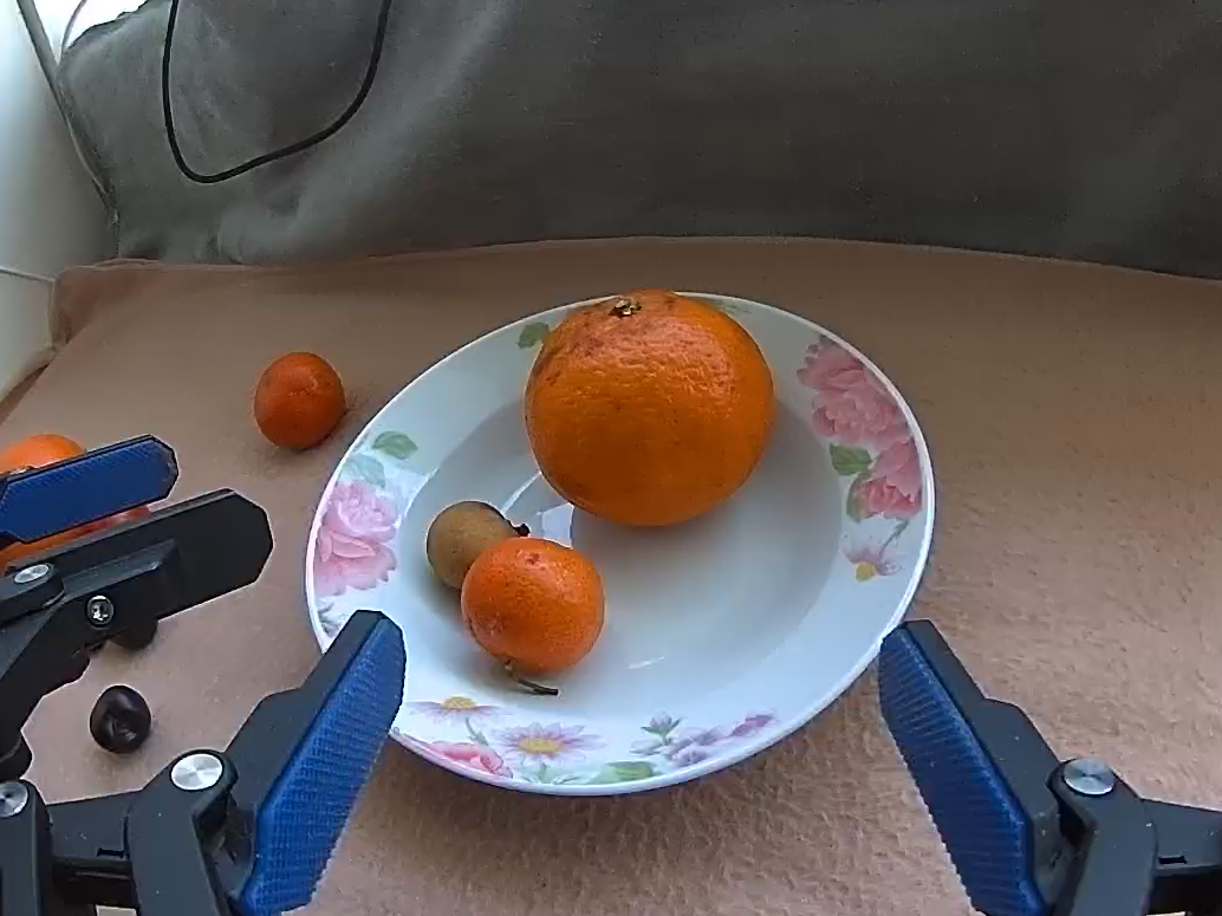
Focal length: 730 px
[request] If the camera rolled a full turn around its lens axis, which side of the image would the dark small fruit at (122, 719) be on, right or left?
[reply] left
[request] If the robot must leave behind whichever item appears nearer the bottom of the photo, which of the dark small fruit at (122, 719) or the large orange at (647, 394) does it take?
[reply] the large orange
[request] If the box drawn around the large orange at (647, 394) is expanded until it covers the dark small fruit at (122, 719) too, which vertical edge of the box stays where it was, the right or left one?
[reply] right
